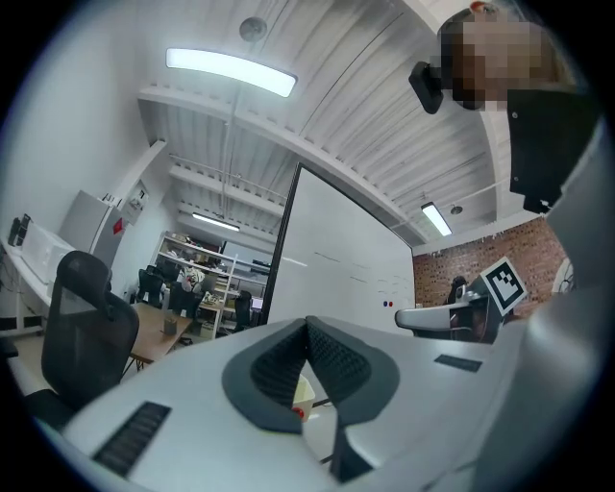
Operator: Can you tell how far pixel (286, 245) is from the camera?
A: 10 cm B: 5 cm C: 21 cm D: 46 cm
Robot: D
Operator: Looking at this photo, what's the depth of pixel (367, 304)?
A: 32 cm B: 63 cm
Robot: B
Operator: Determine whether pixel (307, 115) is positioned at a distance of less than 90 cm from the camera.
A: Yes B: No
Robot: B
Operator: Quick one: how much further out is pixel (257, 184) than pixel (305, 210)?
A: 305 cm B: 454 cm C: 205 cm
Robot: C
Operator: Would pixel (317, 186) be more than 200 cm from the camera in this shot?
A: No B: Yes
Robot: A
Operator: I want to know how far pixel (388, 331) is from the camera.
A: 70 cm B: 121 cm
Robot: A
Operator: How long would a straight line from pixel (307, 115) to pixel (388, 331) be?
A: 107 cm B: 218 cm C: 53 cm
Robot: B
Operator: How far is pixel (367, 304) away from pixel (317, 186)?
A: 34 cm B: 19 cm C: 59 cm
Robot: C
